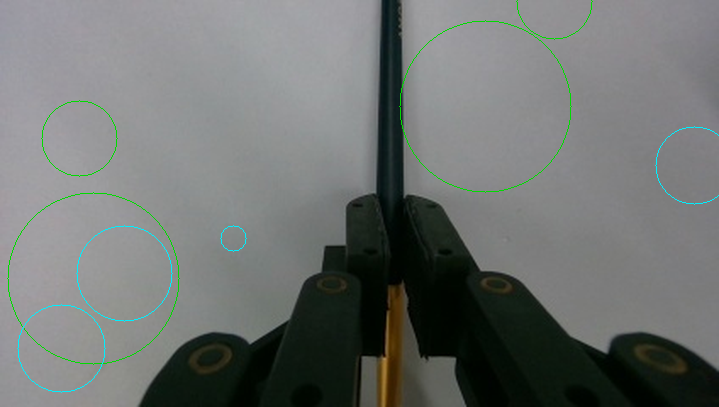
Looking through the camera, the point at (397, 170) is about 0.10 m away.
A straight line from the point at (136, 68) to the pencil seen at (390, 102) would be 0.08 m long.
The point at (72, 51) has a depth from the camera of 0.11 m.
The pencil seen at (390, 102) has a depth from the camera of 0.11 m.
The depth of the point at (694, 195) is 0.11 m.
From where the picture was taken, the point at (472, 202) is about 0.11 m away.
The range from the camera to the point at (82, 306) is 0.11 m.
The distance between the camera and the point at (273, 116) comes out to 0.11 m.
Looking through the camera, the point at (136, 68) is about 0.11 m away.
